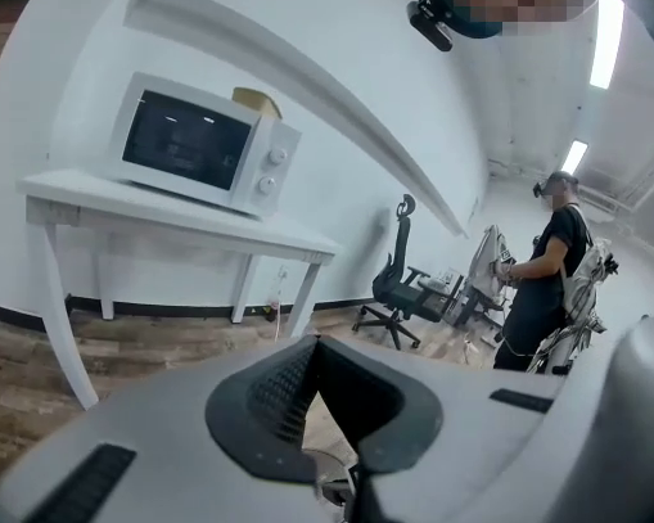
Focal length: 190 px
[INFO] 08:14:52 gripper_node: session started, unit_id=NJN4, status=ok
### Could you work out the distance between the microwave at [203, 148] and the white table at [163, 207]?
0.166 m

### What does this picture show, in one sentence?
A wide-angle view of a white room with a microwave on a white table, a black office chair, and a person in dark clothes standing by some equipment, with grey and black robot parts in the foreground.

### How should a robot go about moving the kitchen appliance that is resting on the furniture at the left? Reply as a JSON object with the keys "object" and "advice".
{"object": "microwave", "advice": "Take the item off the top first, check that the cord is unplugged, then support it from below on both sides and keep it level."}

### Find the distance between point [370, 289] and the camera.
2.167 m

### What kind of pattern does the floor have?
Wood-grain planks

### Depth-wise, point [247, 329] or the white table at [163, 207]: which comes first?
the white table at [163, 207]

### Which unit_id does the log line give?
The unit_id in the log line is NJN4.

